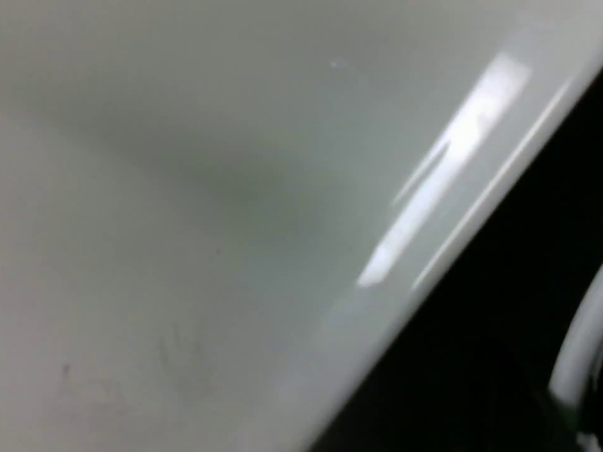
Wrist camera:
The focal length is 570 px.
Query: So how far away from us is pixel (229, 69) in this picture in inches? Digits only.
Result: 3.9
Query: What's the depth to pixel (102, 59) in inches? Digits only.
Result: 3.8
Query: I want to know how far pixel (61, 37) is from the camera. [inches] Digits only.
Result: 3.8
